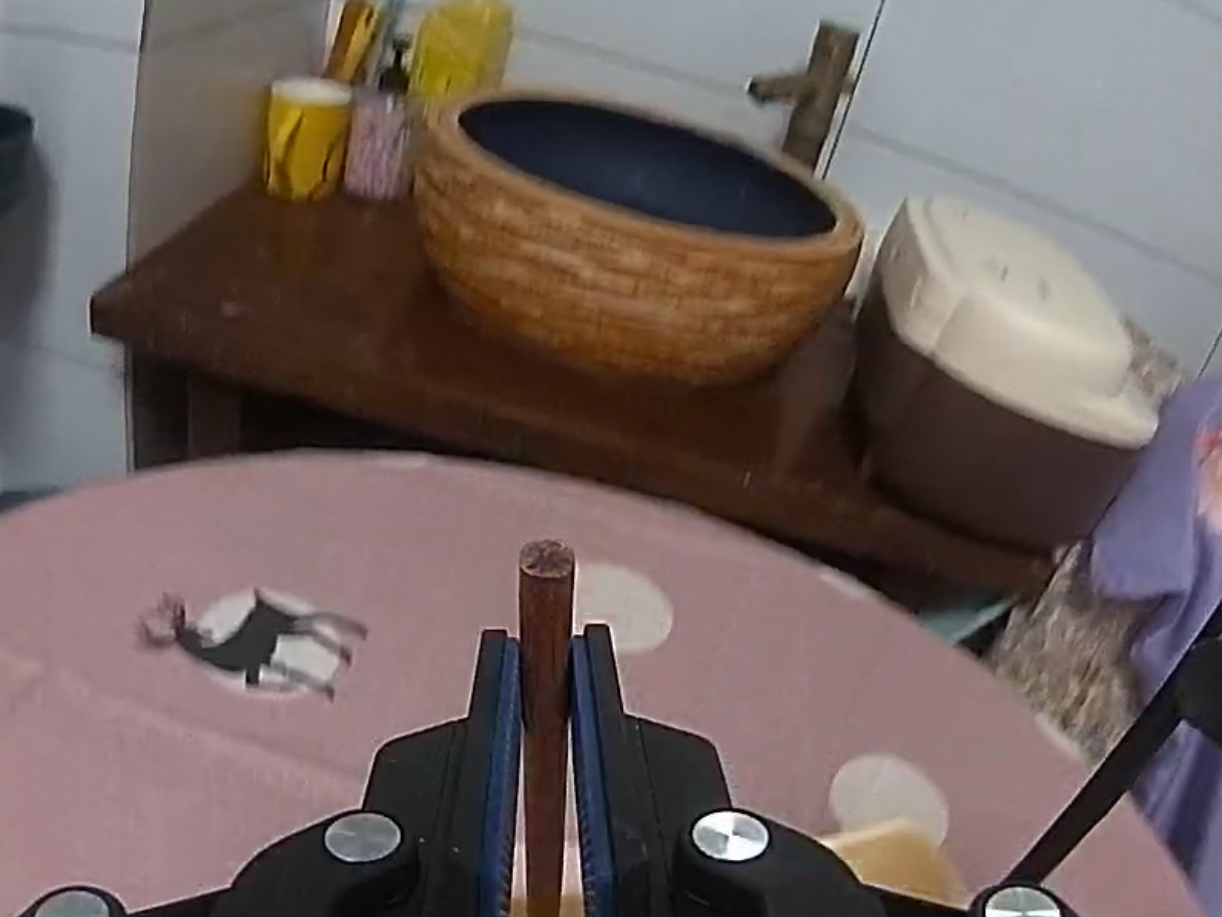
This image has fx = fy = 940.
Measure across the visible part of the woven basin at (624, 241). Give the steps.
True span: about 33.8 cm
Opposite edges: (415, 191), (838, 296)
Span in the image = sqrt((838 - 415)^2 + (296 - 191)^2) = 436 px
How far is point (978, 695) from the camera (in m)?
0.517
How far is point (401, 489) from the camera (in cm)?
56.4
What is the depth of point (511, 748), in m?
0.097
